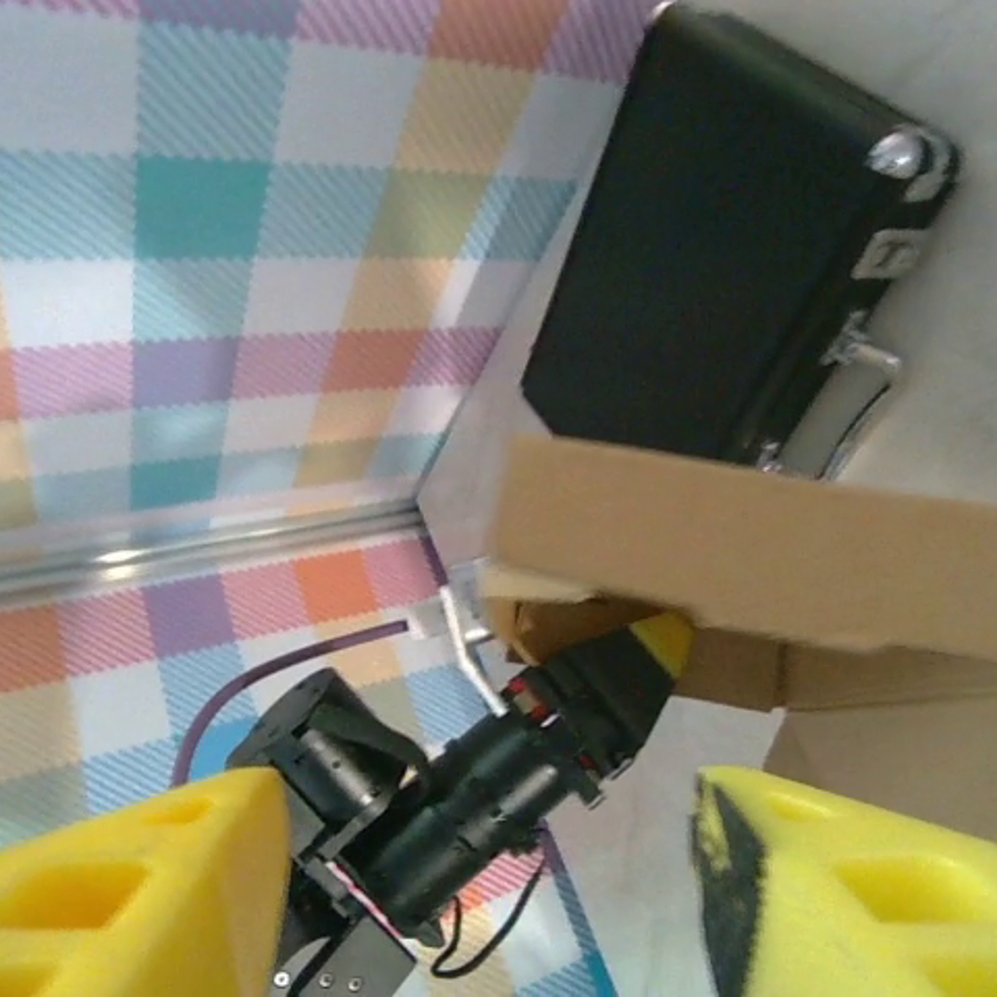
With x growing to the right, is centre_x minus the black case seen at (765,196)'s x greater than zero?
no
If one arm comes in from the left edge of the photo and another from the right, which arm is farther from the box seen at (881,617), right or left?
left
